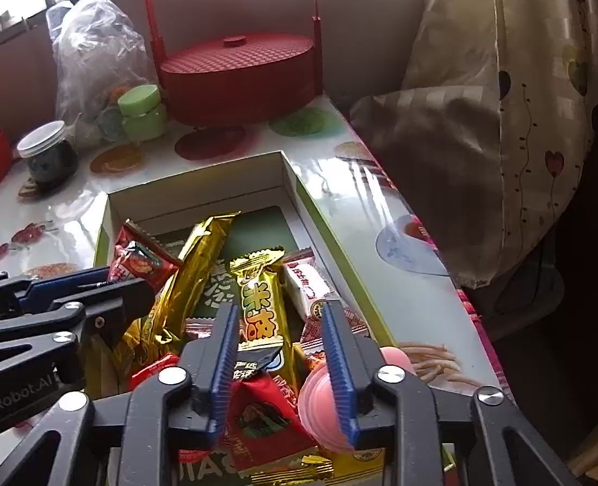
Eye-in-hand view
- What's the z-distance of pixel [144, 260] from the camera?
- 15.9 cm
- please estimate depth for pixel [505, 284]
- 52.5 cm
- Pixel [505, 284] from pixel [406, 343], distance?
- 47.1 cm
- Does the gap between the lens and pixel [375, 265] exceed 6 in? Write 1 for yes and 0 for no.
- 1
